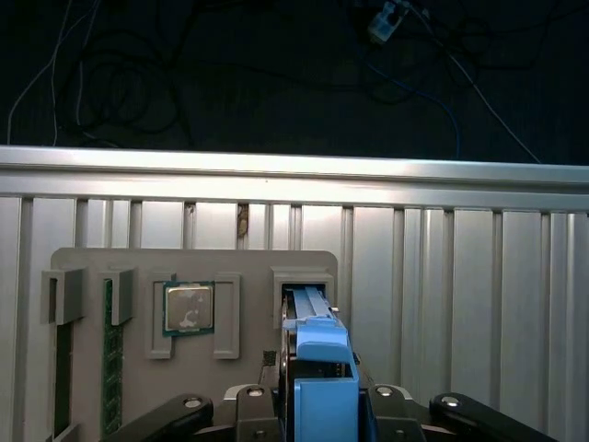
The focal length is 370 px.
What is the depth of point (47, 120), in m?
1.092
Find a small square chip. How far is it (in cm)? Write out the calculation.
Pixel: (187, 299)
Edges: (188, 283), (188, 334)
Size in the image = 334 - 283 = 51 px
Real size ~ 3.7 cm
Depth = focal length * real size / size in the image = 370 * 3.7 / 51 = 26.8 cm
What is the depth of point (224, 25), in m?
1.109
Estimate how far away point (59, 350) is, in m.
0.250
